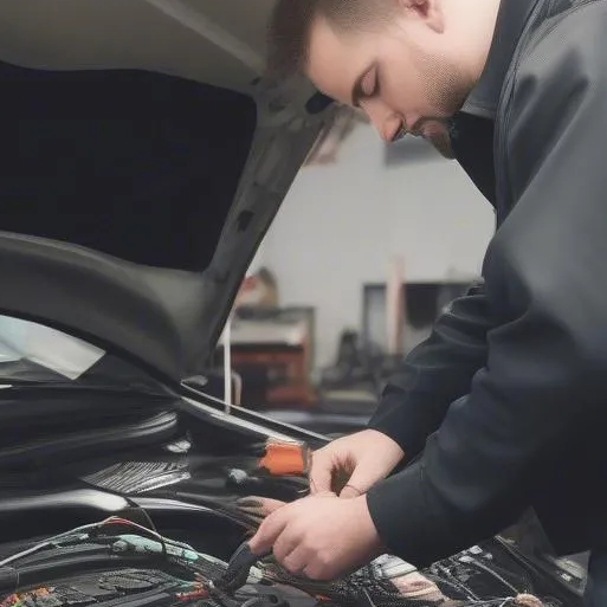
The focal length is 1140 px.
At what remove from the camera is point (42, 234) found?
5.75ft

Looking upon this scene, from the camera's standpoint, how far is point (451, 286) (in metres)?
5.50

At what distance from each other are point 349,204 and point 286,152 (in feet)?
14.1

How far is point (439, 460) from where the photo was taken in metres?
0.96

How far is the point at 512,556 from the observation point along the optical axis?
157cm

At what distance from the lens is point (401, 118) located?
3.80 ft

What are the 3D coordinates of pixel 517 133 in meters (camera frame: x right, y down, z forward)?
(0.17, -0.14, 0.95)

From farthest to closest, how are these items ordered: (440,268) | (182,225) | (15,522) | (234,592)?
(440,268) → (182,225) → (15,522) → (234,592)

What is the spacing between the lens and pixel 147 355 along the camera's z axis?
2005 mm

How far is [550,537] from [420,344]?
379mm

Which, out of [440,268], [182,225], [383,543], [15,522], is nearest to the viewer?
[383,543]

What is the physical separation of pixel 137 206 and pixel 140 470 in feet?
1.36

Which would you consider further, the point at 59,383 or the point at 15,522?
the point at 59,383

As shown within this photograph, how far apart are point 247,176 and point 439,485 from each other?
3.12 ft

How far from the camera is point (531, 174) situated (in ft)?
3.18

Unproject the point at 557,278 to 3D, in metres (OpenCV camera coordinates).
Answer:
(0.19, -0.02, 0.87)

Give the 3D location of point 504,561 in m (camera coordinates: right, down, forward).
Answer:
(0.28, 0.36, 1.58)

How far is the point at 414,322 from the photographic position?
18.6 feet

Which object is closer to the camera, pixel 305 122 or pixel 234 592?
pixel 234 592

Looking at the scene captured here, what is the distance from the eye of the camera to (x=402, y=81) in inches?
43.8

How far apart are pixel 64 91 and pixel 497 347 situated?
88 cm

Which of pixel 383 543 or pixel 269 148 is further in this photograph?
pixel 269 148

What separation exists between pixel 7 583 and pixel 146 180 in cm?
72
